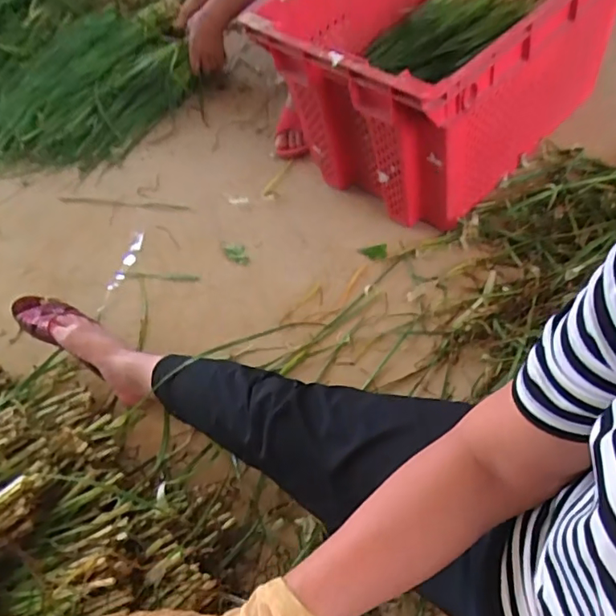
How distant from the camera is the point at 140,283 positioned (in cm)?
108.3

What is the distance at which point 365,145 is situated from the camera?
3.295 feet

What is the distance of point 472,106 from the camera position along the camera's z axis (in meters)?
0.837

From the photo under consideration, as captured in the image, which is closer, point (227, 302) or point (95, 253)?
point (227, 302)

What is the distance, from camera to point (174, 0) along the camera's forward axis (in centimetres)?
144.4

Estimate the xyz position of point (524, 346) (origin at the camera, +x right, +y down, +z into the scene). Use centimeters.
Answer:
(33.2, 5.9, 77.4)

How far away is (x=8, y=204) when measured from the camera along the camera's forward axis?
1289 millimetres

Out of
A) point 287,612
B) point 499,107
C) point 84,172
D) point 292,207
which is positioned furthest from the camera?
point 84,172

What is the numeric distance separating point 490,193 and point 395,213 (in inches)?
7.42

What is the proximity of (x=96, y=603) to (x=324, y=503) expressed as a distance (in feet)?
0.891

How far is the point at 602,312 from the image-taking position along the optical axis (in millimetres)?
248

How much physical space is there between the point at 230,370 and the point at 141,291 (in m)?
0.410

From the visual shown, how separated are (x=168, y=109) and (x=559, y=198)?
90.9 centimetres

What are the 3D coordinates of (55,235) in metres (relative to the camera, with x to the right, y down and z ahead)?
(-0.490, -0.134, 1.185)

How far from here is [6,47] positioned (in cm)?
140.6

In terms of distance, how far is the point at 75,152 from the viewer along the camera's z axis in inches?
53.35

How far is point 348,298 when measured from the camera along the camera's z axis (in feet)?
3.161

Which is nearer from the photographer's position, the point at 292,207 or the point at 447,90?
the point at 447,90

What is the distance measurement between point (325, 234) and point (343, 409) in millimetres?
554

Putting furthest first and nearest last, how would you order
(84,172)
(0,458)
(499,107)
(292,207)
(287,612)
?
(84,172)
(292,207)
(499,107)
(0,458)
(287,612)

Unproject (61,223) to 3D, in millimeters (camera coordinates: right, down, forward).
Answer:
(-485, -160, 1206)

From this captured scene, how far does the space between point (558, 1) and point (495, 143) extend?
0.737 ft

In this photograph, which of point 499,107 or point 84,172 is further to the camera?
point 84,172
